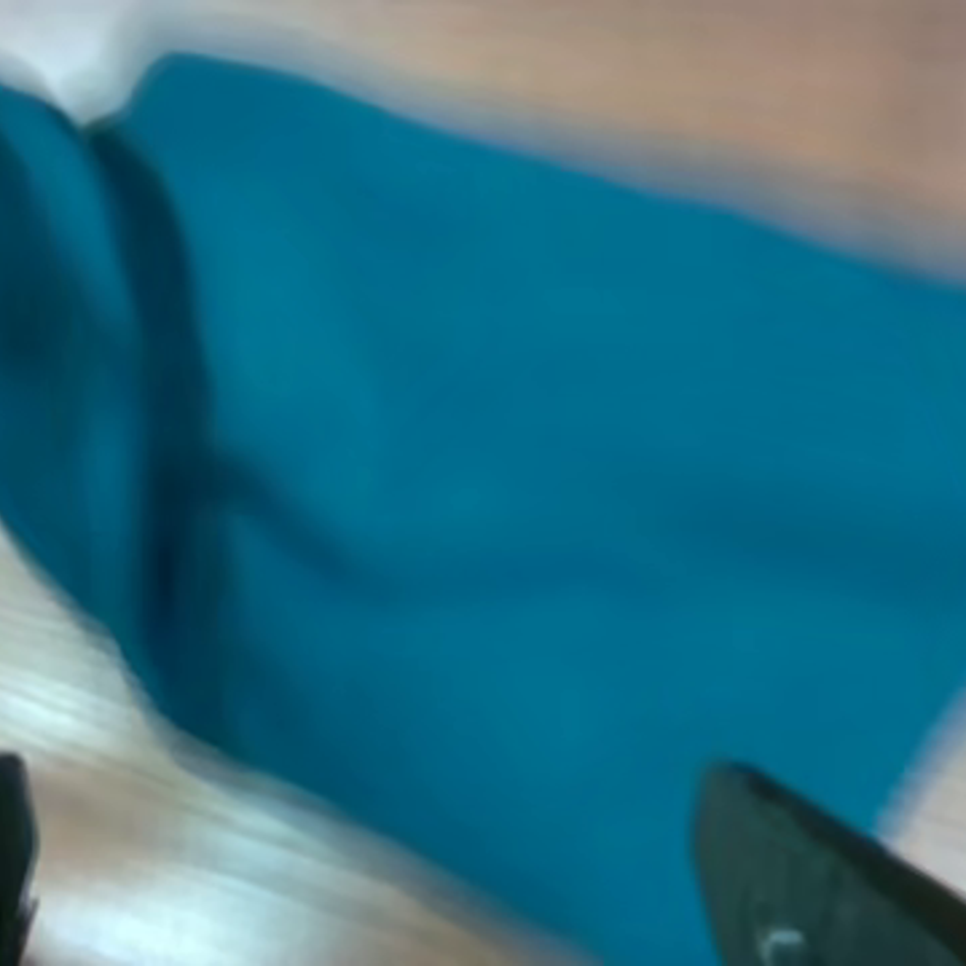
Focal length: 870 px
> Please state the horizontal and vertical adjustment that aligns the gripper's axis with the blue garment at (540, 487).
To center the blue garment at (540, 487) on the tool axis, the gripper moves 0.060 metres to the right and 0.070 metres down.
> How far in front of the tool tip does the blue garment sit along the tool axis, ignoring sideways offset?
Something like 0.232 metres.
